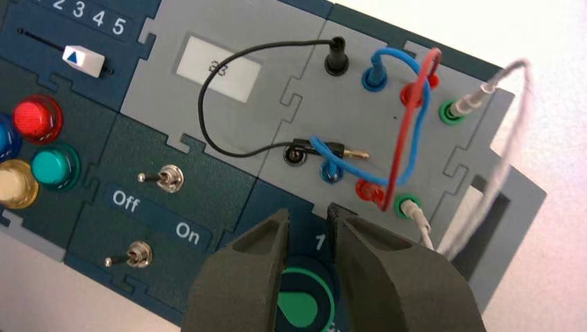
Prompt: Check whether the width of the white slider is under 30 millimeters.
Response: yes

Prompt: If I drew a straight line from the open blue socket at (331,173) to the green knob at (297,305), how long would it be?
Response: about 73 millimeters

